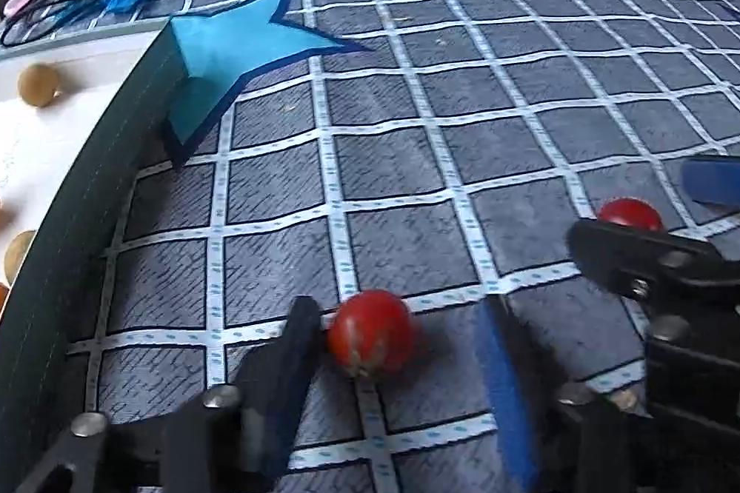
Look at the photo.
Edge to edge, the red cherry tomato at 372,332 spans 0.021 m.
